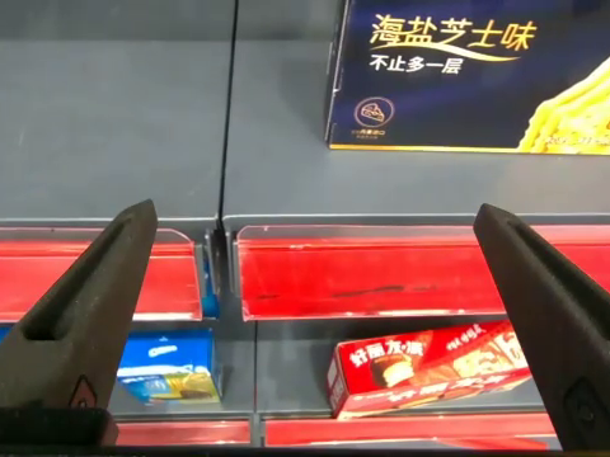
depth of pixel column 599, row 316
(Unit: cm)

8.6 cm

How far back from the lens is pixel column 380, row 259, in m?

0.188 m

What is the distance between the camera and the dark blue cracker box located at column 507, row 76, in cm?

17.7 cm

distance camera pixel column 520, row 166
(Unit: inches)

8.2 in

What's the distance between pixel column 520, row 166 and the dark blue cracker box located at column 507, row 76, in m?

0.051 m

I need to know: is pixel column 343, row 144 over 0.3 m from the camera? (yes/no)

no

